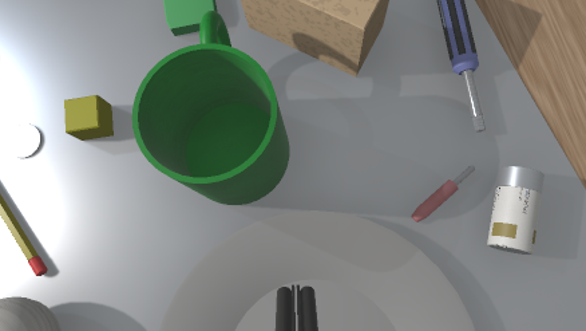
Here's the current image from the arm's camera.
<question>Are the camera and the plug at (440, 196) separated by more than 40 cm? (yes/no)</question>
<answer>no</answer>
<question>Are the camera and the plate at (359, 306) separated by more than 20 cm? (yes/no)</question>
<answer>yes</answer>
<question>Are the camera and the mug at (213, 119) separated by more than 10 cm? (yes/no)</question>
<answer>yes</answer>
